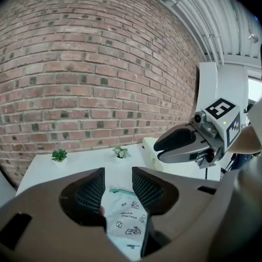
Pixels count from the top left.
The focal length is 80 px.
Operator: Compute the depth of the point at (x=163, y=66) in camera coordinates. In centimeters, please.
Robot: Roughly 51.6 cm from the viewpoint.
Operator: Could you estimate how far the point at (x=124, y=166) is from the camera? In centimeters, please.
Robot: Depth: 37.4 cm.
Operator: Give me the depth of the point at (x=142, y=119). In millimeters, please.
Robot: It's roughly 576 mm from the lens.
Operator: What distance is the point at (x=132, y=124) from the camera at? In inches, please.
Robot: The depth is 21.2 in.
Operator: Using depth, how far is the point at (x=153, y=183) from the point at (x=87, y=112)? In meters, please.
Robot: I'd say 0.407 m.
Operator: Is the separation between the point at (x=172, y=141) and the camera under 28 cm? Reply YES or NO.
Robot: YES
